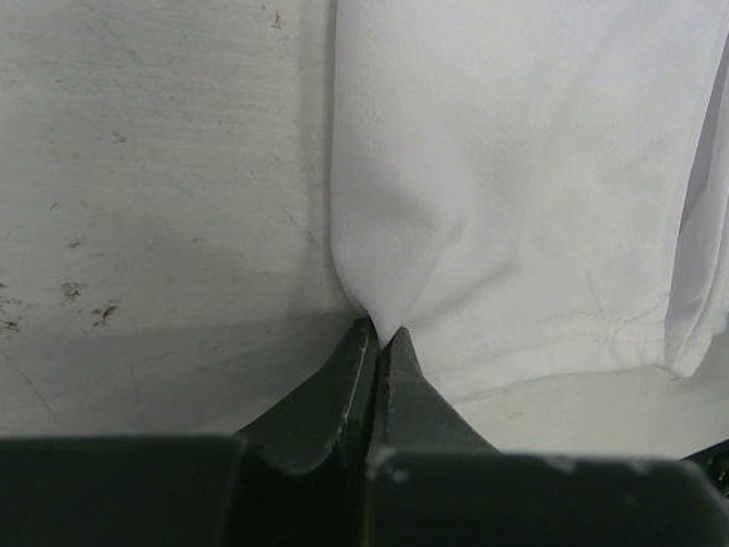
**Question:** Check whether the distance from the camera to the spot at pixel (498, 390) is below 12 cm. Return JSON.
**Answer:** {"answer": false}

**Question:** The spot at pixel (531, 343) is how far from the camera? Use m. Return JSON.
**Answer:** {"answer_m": 0.187}

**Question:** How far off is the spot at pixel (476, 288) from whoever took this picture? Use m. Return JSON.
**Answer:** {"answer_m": 0.165}

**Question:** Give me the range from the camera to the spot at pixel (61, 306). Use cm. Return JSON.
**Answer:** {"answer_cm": 11.2}

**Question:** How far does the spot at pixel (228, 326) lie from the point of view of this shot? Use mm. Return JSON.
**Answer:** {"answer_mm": 131}

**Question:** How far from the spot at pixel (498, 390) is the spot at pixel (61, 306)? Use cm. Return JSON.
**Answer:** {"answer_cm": 13.1}

